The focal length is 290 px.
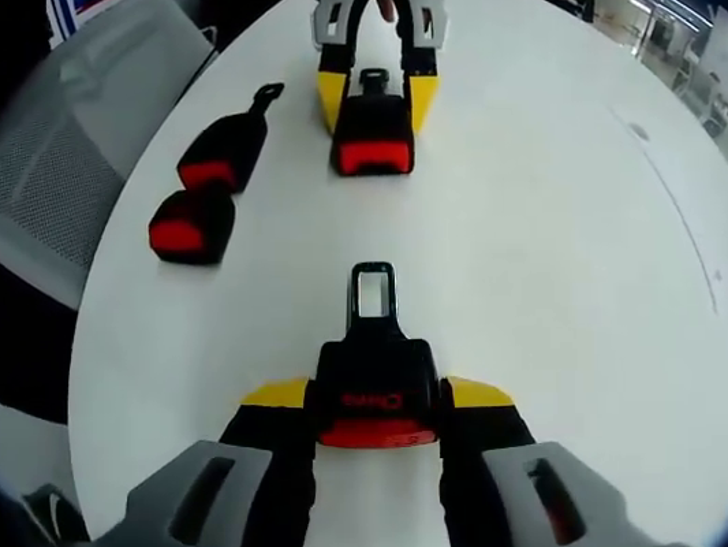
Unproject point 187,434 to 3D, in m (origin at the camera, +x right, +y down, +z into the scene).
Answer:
(-0.098, 0.092, 0.122)

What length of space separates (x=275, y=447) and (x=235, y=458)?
0.47 inches

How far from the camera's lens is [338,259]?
16.5 cm

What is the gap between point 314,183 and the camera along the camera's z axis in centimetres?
19.1

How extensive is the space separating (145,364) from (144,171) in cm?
19.8

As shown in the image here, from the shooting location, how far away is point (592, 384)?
121 mm

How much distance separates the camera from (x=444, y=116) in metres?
0.222

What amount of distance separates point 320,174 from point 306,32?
1.238ft

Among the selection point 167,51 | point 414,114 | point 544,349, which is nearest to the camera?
point 544,349

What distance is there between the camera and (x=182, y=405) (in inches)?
5.06

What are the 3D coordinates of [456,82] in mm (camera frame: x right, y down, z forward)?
(101, -204, 251)

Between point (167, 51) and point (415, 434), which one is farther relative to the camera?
point (167, 51)

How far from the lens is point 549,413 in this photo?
11.9 cm

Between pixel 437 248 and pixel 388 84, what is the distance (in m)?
0.195

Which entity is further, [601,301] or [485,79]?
[485,79]

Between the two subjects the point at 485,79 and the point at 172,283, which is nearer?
the point at 172,283

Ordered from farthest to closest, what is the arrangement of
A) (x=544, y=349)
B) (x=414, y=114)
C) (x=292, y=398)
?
(x=414, y=114) → (x=544, y=349) → (x=292, y=398)

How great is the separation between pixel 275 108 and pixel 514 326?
0.271 m

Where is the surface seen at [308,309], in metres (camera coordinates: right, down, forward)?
(-0.030, 0.019, 0.152)

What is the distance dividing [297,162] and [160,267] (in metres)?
0.128

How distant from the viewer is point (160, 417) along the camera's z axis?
124mm

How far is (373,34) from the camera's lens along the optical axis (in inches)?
12.94

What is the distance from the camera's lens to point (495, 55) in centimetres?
29.7
